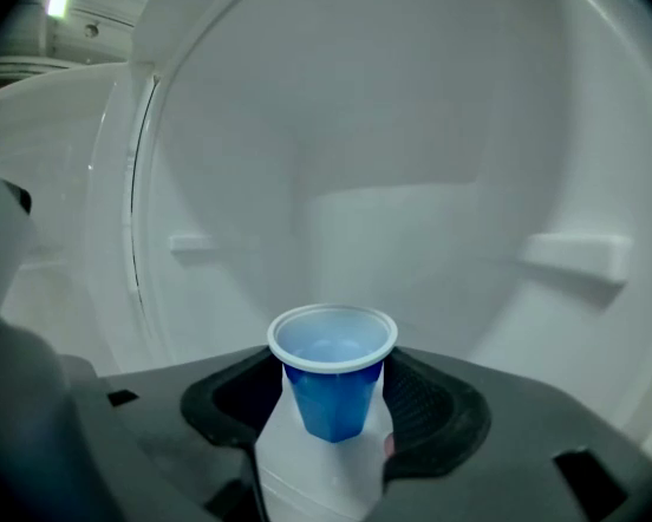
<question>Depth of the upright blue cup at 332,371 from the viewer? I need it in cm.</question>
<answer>The upright blue cup at 332,371 sits about 6.6cm away.</answer>
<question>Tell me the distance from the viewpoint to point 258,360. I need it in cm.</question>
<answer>About 7.3cm from the camera.</answer>
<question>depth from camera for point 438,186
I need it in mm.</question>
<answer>Approximately 136mm.</answer>
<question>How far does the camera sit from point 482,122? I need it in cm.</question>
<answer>The depth is 10.1cm.</answer>
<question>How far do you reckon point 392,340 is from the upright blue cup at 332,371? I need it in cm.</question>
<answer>Approximately 3.3cm.</answer>
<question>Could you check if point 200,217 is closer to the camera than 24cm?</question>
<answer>yes</answer>
